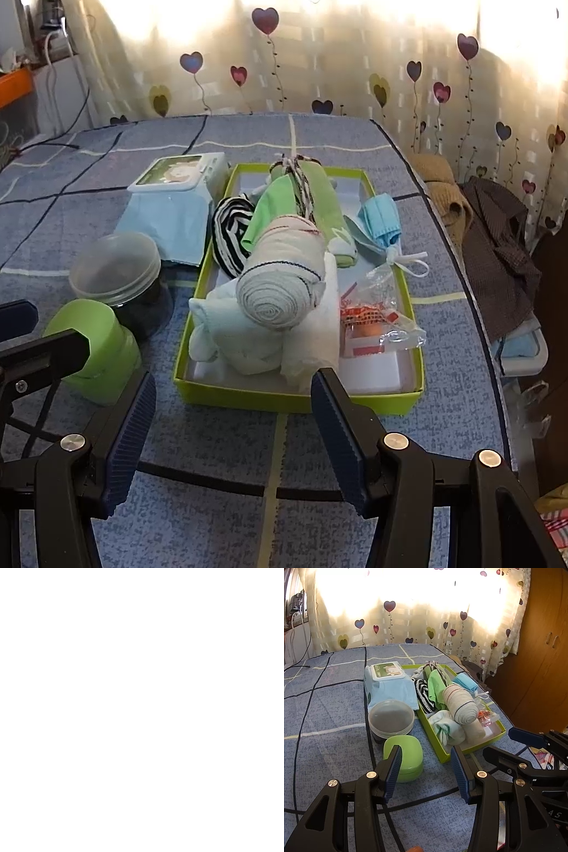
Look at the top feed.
* **viewer distance to the white rolled cloth near [315, 349]:** 0.196 m
* **measured distance the surface at [28, 169] to the white rolled cloth near [315, 349]:** 0.639 m
* **estimated depth of the surface at [28, 169]:** 0.484 m
* **the black-and-white striped fabric near [230, 235] range from camera:** 0.268 m
* **d_depth(the surface at [498, 162], the pale mint bundled cloth near [233, 333]):** 0.532 m
* **extra depth of the blue face mask near [383, 227] over the surface at [219, 321]:** 0.068 m
* **the shallow lime-green cardboard tray near [298, 399] depth estimate:** 0.186 m
* **direct distance the blue face mask near [383, 227]–the shallow lime-green cardboard tray near [298, 399]:** 0.155 m
